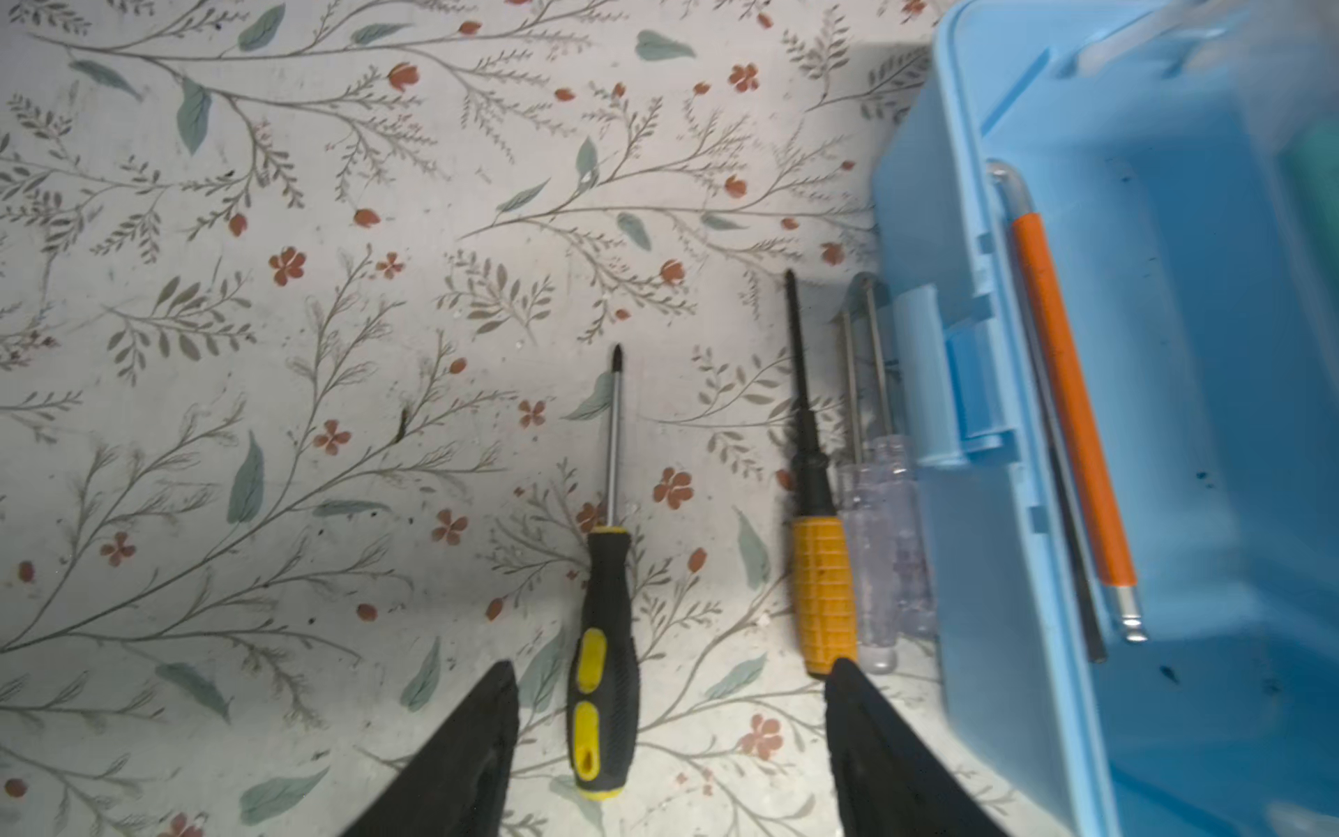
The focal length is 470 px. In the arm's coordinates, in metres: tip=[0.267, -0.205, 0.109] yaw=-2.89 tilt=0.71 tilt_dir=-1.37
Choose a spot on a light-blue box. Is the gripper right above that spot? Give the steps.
Light-blue box: at (978, 521)
Going straight down, the gripper lands at: (654, 617)
Offset right in the image ≈ 0.105 m
Offset up in the image ≈ 0.033 m
Image right, in the arm's axes = (cos(yaw), sin(yaw)) = (cos(-2.89), sin(-2.89)) = (-0.969, -0.249)
Image up, in the arm's axes = (-sin(yaw), cos(yaw)) = (0.249, -0.969)
Move = offset right * image right + offset up * image up = 0.105 * (-0.969, -0.249) + 0.033 * (0.249, -0.969) = (-0.094, -0.058) m
Goal = tip + move = (0.267, -0.205) + (-0.094, -0.058) = (0.173, -0.263) m
Length of the move = sqrt((-0.094)^2 + (-0.058)^2) = 0.110 m
Lined up (within 0.02 m)? 0.110 >= 0.02, so no
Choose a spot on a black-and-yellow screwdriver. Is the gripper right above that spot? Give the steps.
Black-and-yellow screwdriver: at (604, 653)
Going straight down, the gripper lands at: (654, 617)
Offset right in the image ≈ -0.019 m
Offset up in the image ≈ -0.009 m
Image right, in the arm's axes = (cos(yaw), sin(yaw)) = (cos(-2.89), sin(-2.89)) = (-0.969, -0.249)
Image up, in the arm's axes = (-sin(yaw), cos(yaw)) = (0.249, -0.969)
Move = offset right * image right + offset up * image up = -0.019 * (-0.969, -0.249) + (-0.009) * (0.249, -0.969) = (0.016, 0.013) m
Goal = tip + move = (0.267, -0.205) + (0.016, 0.013) = (0.283, -0.192) m
Length of the move = sqrt(0.016^2 + 0.013^2) = 0.021 m
Lined up (within 0.02 m)? 0.021 >= 0.02, so no
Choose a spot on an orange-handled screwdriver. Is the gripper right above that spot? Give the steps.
Orange-handled screwdriver: at (821, 580)
Going straight down, the gripper lands at: (654, 617)
Offset right in the image ≈ 0.061 m
Offset up in the image ≈ 0.014 m
Image right, in the arm's axes = (cos(yaw), sin(yaw)) = (cos(-2.89), sin(-2.89)) = (-0.969, -0.249)
Image up, in the arm's axes = (-sin(yaw), cos(yaw)) = (0.249, -0.969)
Move = offset right * image right + offset up * image up = 0.061 * (-0.969, -0.249) + 0.014 * (0.249, -0.969) = (-0.056, -0.029) m
Goal = tip + move = (0.267, -0.205) + (-0.056, -0.029) = (0.211, -0.234) m
Length of the move = sqrt((-0.056)^2 + (-0.029)^2) = 0.063 m
Lined up (within 0.02 m)? 0.063 >= 0.02, so no
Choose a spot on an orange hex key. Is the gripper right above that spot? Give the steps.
Orange hex key: at (1072, 406)
Going straight down, the gripper lands at: (654, 617)
Offset right in the image ≈ 0.182 m
Offset up in the image ≈ 0.080 m
Image right, in the arm's axes = (cos(yaw), sin(yaw)) = (cos(-2.89), sin(-2.89)) = (-0.969, -0.249)
Image up, in the arm's axes = (-sin(yaw), cos(yaw)) = (0.249, -0.969)
Move = offset right * image right + offset up * image up = 0.182 * (-0.969, -0.249) + 0.080 * (0.249, -0.969) = (-0.156, -0.123) m
Goal = tip + move = (0.267, -0.205) + (-0.156, -0.123) = (0.111, -0.328) m
Length of the move = sqrt((-0.156)^2 + (-0.123)^2) = 0.199 m
Lined up (within 0.02 m)? 0.199 >= 0.02, so no
